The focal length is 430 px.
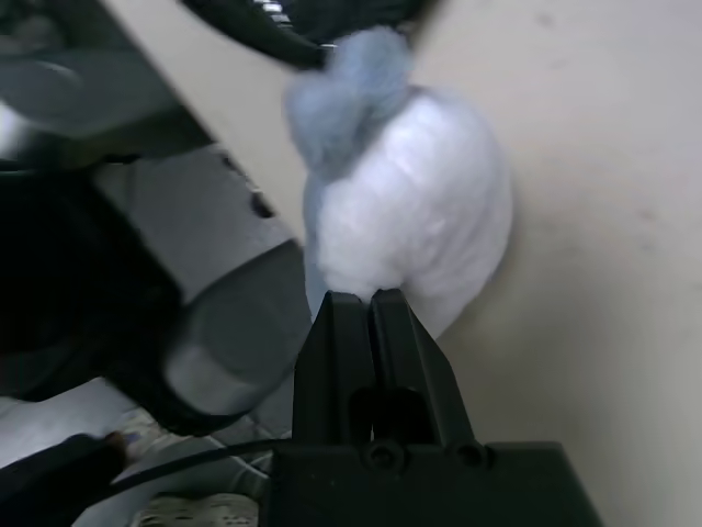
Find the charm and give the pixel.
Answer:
(411, 209)

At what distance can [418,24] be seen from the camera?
199mm

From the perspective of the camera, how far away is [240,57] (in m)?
0.230
